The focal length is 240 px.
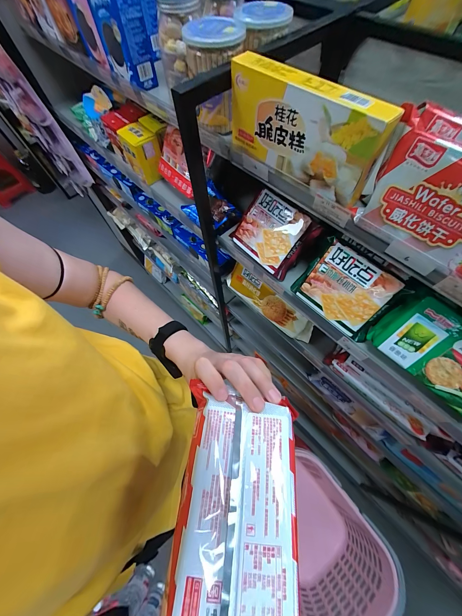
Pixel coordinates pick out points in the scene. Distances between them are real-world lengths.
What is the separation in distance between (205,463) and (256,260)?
1.194ft

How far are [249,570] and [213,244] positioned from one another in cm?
53.4

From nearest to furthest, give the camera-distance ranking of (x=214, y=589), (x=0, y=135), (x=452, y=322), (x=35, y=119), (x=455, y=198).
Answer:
(x=214, y=589) < (x=455, y=198) < (x=452, y=322) < (x=35, y=119) < (x=0, y=135)

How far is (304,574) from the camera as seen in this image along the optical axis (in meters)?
0.730

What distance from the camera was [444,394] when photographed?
344mm

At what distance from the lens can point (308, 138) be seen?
0.288 meters

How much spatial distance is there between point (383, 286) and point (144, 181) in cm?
62.0

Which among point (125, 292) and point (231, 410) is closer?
point (231, 410)

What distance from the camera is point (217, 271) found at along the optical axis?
68.0cm

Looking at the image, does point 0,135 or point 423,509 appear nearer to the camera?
point 423,509

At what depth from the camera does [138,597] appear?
1.005 metres

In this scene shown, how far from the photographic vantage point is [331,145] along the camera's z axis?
273mm

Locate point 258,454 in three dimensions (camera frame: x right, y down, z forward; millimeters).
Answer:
(26, 135, 219)

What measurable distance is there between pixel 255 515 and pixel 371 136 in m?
0.370

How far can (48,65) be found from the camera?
79.9 cm

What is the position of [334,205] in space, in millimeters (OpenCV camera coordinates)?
(139, -138, 317)

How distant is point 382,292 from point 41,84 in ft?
3.820

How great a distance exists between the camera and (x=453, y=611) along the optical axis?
106.8 centimetres

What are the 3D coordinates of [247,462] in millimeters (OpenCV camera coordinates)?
(15, 140, 214)

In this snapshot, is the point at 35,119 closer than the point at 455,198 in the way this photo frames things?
No

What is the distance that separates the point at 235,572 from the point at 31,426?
0.197 meters

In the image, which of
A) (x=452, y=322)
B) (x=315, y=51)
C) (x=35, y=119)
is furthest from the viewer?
(x=35, y=119)

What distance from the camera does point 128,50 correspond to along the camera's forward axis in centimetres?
41.9
